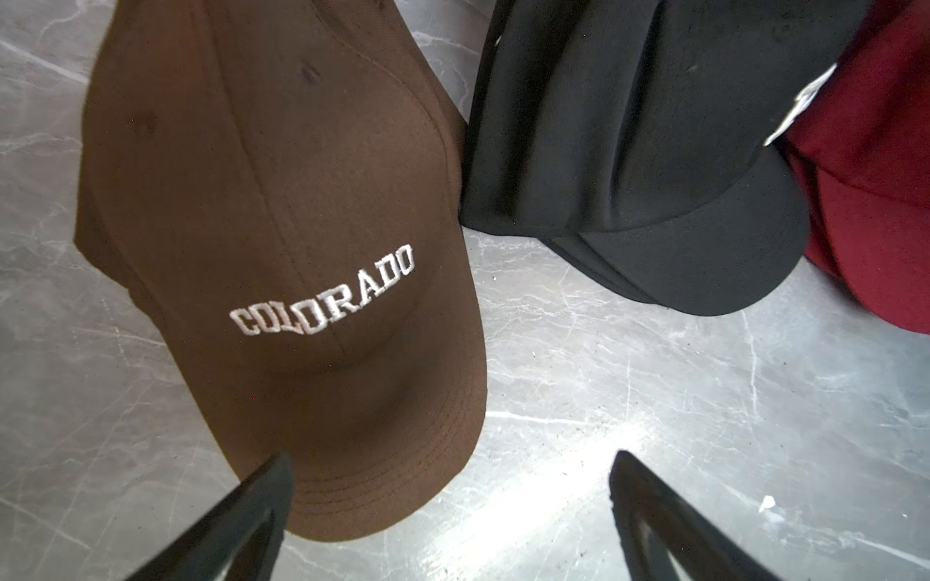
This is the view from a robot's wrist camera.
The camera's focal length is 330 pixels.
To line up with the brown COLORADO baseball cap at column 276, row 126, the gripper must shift left.
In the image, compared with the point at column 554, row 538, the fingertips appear higher.
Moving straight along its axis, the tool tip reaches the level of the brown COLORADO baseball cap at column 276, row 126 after 0.042 meters.
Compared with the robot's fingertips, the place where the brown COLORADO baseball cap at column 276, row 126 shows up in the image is higher.
